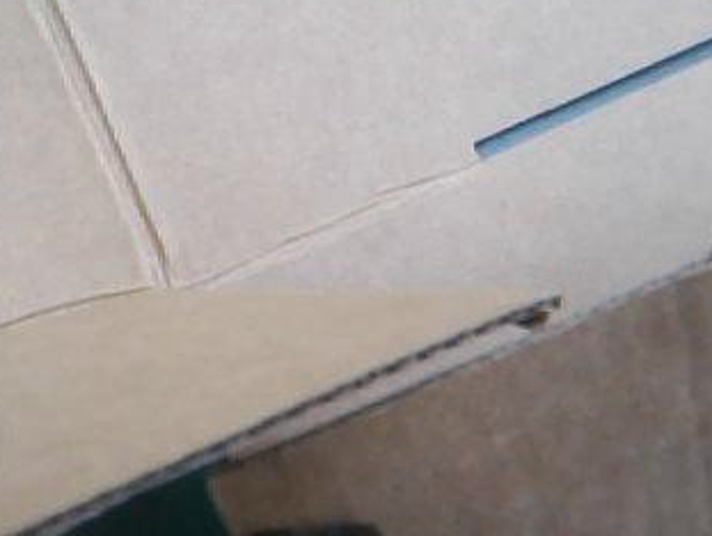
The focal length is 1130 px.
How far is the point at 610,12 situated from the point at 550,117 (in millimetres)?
22

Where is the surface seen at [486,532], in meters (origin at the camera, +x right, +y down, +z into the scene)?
(0.021, 0.042, 0.178)

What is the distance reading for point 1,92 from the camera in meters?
0.194

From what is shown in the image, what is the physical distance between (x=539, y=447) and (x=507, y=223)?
39mm

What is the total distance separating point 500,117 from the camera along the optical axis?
0.198 m

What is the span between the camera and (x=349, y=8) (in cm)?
20.1

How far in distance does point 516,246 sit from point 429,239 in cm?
1.5

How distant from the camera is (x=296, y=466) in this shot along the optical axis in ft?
0.568

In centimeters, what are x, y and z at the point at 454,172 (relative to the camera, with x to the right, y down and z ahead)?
(1.7, -1.6, 19.6)

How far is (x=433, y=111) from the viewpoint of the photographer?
0.649 feet

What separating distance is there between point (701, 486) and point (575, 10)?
0.084 metres

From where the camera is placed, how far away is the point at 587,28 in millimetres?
202

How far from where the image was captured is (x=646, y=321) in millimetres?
182

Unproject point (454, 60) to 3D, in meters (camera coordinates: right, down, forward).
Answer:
(0.017, -0.036, 0.200)

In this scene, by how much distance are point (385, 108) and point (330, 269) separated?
0.098 feet

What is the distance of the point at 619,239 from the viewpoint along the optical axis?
0.640 feet

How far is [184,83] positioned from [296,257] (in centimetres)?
3.6

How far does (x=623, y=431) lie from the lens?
0.182 meters
